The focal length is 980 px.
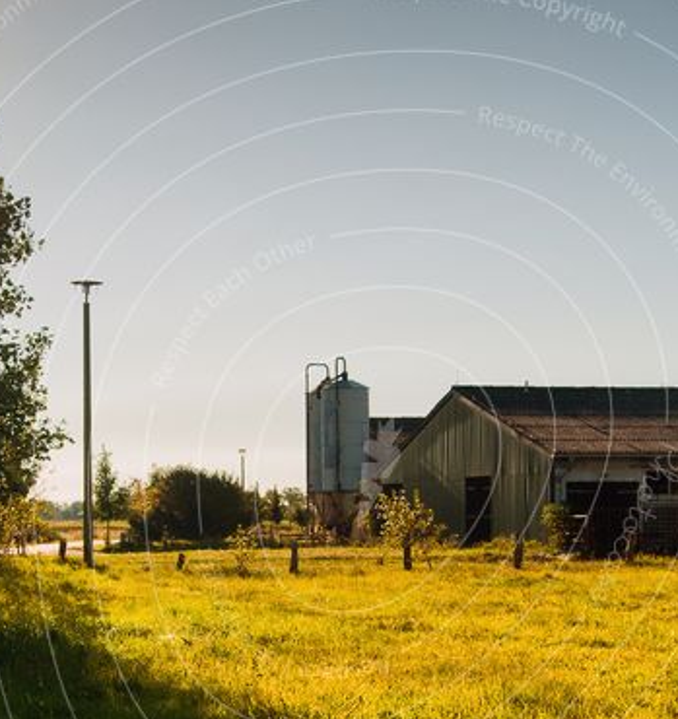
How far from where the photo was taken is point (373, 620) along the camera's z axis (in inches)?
617

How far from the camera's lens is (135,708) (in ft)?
29.2

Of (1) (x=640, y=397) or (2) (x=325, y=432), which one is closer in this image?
(1) (x=640, y=397)

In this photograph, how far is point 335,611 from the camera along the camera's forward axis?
17.3 meters

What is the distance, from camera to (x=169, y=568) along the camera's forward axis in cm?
3211

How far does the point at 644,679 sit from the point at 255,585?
14.2m

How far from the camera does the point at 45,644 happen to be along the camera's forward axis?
1264 cm

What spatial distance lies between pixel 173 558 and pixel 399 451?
54.7ft

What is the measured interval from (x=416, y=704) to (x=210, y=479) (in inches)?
2059

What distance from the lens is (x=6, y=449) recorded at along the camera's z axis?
937 centimetres

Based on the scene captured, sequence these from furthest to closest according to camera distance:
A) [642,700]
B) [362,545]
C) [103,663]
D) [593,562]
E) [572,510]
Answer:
[362,545], [572,510], [593,562], [103,663], [642,700]

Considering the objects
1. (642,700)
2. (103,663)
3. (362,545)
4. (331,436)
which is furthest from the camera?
(331,436)

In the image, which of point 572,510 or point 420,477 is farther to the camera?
point 420,477

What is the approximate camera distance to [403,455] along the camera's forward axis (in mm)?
49007

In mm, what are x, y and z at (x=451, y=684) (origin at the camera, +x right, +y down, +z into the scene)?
(1208, 3489, 10060)

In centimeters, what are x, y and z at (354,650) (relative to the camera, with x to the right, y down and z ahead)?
(20, 388, 1264)

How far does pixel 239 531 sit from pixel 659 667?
59.2ft

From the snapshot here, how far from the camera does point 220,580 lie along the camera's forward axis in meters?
25.6

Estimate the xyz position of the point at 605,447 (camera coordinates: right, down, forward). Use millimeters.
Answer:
(10042, 3395, 36533)

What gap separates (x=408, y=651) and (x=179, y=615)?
19.6 feet

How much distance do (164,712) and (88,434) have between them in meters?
24.6

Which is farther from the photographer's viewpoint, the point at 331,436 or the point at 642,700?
the point at 331,436

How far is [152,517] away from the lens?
59.8m
